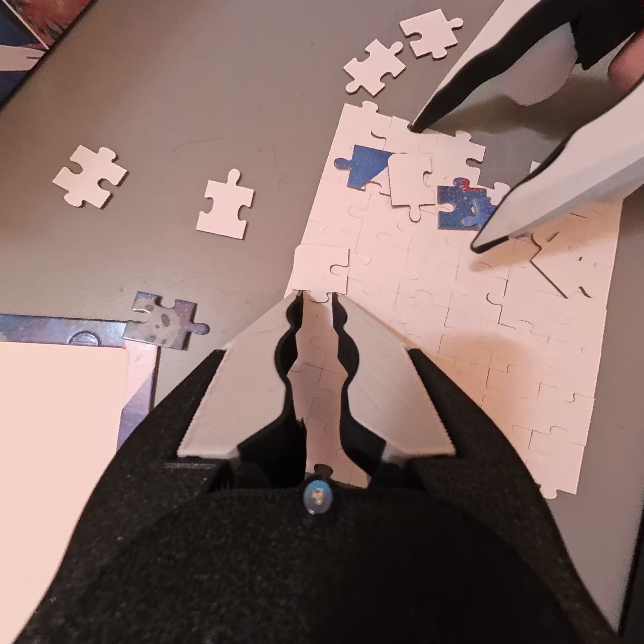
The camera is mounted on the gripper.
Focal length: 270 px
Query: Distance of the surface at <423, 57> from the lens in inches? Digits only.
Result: 7.0
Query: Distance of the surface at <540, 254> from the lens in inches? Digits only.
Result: 6.5
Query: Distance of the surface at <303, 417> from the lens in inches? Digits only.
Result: 5.8
